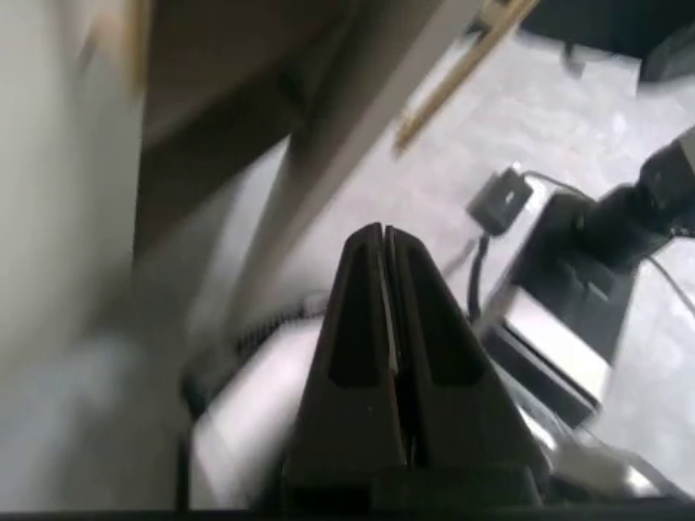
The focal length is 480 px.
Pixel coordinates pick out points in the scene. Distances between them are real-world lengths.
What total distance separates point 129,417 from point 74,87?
49.5 centimetres

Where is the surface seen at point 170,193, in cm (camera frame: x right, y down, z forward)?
(-25.5, -9.6, 67.3)

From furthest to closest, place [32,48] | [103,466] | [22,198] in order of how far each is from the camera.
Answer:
[103,466] > [22,198] > [32,48]

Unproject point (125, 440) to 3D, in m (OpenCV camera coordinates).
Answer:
(-0.315, 0.255, 0.658)

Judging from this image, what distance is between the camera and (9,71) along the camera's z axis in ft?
0.950

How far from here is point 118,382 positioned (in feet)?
2.238

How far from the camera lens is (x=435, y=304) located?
101 millimetres

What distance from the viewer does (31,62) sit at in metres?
0.298

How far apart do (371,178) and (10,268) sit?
2.345ft

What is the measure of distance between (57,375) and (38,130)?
435 mm

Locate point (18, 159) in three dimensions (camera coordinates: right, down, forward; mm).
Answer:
(-247, -75, 350)

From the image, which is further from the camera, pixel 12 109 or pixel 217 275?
pixel 217 275

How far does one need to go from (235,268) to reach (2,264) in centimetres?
43.0

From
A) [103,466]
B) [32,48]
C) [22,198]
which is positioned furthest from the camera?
[103,466]

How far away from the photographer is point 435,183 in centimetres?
111.5

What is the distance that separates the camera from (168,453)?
67.9 cm

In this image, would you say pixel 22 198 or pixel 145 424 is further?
pixel 145 424

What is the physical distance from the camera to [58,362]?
0.658 metres

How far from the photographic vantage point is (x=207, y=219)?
2.790 feet

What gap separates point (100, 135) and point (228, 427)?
1.058ft

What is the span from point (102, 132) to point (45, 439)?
0.446 meters

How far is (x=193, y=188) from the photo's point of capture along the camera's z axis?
0.688 metres

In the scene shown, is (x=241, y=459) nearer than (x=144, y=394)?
Yes
